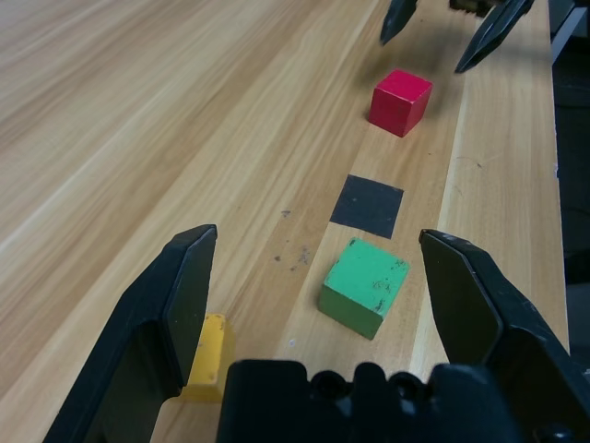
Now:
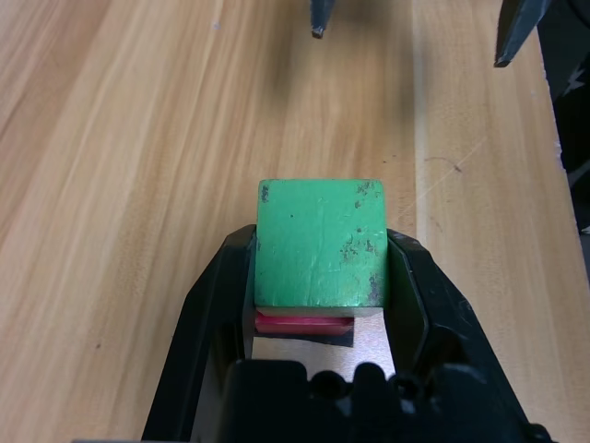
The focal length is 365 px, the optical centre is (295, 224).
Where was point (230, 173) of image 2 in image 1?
[330, 143]
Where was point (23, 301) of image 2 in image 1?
[202, 179]
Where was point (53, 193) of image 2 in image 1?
[228, 135]
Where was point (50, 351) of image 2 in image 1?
[212, 204]
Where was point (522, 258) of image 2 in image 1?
[514, 219]
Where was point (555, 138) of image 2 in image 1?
[554, 161]
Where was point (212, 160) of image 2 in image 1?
[321, 135]
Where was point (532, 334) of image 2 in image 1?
[512, 259]
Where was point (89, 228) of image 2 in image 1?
[244, 154]
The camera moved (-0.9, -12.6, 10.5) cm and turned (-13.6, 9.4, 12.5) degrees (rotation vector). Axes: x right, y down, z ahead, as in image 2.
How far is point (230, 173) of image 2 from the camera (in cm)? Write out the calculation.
Same point in image 1: (330, 143)
Lens distortion: small
Corrected for the turn = (330, 143) rotated by (13.6, -9.4, -12.5) degrees = (240, 46)
Disparity in y = 46 - 173 = -127 px
Pixels from centre = 46 - 224 = -178 px
Depth = (focal length × move down - pixels from centre × move ahead) / disparity = (365 × (-12.6) - (-178) × 10.5) / (-127) = (-4599 - (-1869)) / (-127) = -2730 / (-127) = 21.5 cm
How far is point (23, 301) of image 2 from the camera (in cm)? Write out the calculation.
Same point in image 1: (202, 179)
Lens distortion: small
Corrected for the turn = (202, 179) rotated by (13.6, -9.4, -12.5) degrees = (109, 113)
Disparity in y = 113 - 301 = -188 px
Pixels from centre = 113 - 224 = -111 px
Depth = (focal length × move down - pixels from centre × move ahead) / disparity = (365 × (-12.6) - (-111) × 10.5) / (-188) = (-4599 - (-1165.5)) / (-188) = -3433.5 / (-188) = 18.3 cm
